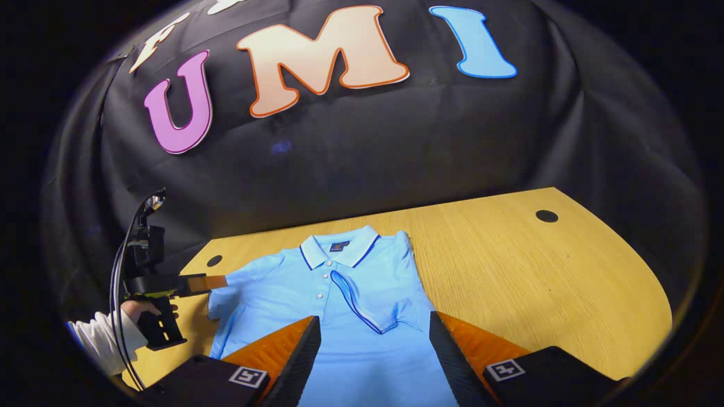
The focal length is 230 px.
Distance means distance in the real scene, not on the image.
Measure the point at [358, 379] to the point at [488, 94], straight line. 638 mm
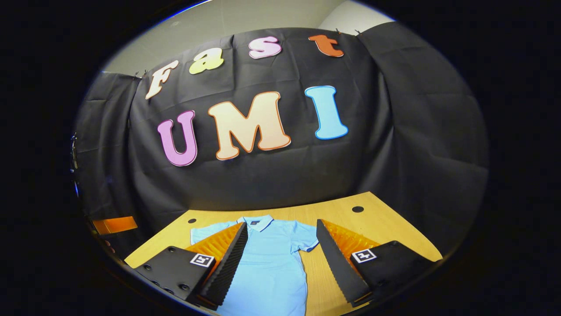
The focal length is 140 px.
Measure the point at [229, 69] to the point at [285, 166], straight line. 667 mm
